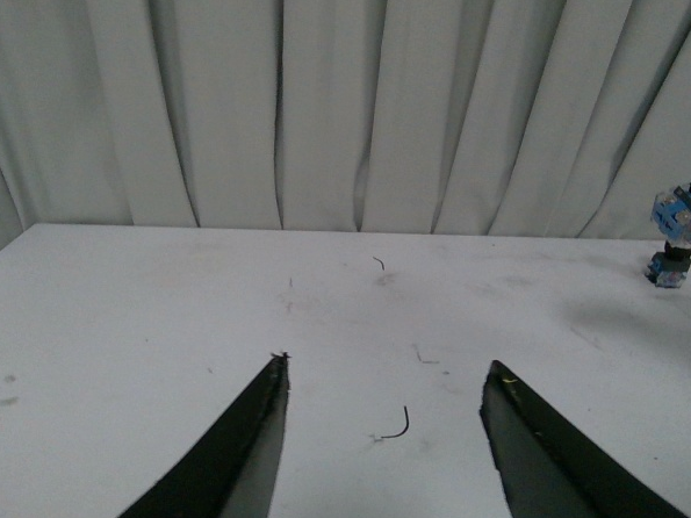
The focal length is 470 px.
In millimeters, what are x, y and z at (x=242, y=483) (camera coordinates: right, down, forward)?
(-15, 33, 68)

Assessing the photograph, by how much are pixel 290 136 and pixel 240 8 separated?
15.4 cm

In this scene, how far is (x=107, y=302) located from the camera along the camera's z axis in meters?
0.528

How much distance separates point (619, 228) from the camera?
0.704 meters

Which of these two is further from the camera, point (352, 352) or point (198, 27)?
point (198, 27)

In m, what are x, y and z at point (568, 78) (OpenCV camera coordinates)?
(0.262, -0.213, 0.544)

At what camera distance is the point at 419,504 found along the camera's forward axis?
33.6 cm

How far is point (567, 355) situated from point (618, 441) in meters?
0.106

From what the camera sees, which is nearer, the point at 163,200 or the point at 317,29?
the point at 317,29

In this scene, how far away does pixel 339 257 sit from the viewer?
635 mm

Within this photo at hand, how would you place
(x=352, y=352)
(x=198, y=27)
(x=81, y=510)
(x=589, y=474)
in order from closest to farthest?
1. (x=589, y=474)
2. (x=81, y=510)
3. (x=352, y=352)
4. (x=198, y=27)

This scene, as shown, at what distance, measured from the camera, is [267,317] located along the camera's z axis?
51.8cm

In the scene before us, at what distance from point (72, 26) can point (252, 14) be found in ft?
0.690

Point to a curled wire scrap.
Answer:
(407, 423)

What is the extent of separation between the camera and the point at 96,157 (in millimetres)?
615

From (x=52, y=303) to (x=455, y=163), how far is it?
52.4 cm

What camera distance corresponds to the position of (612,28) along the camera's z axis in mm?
513

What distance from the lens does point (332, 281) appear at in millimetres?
584
